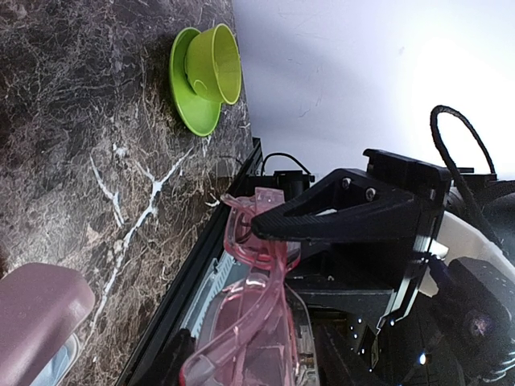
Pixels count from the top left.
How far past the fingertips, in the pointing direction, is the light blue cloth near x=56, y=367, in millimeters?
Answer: 7 millimeters more.
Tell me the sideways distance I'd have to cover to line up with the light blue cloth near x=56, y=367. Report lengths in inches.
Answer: I'd say 5.3 inches left.
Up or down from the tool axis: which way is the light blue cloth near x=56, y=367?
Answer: The gripper should go down.
